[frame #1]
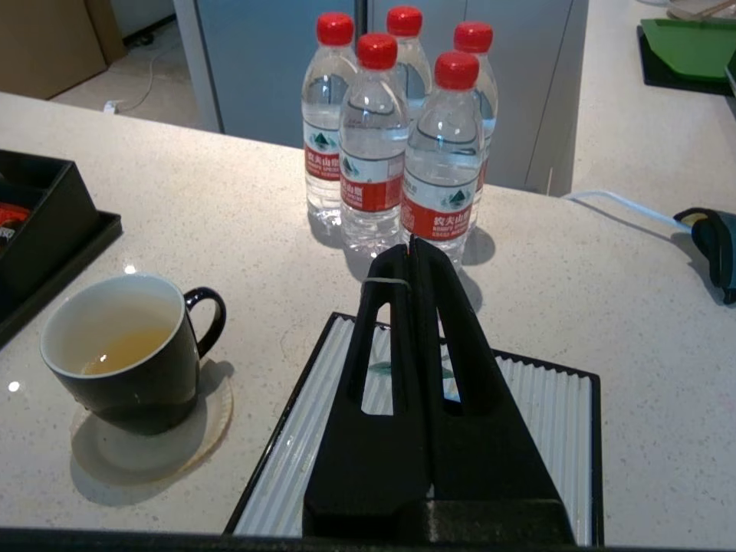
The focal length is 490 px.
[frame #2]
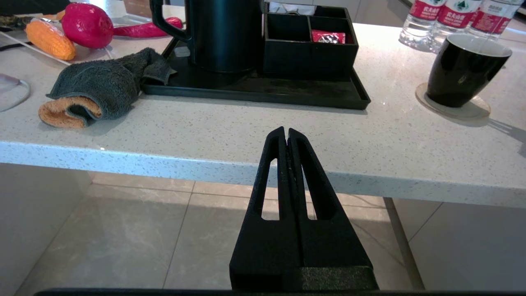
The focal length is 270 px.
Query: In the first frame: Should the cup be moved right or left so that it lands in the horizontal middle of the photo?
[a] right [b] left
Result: a
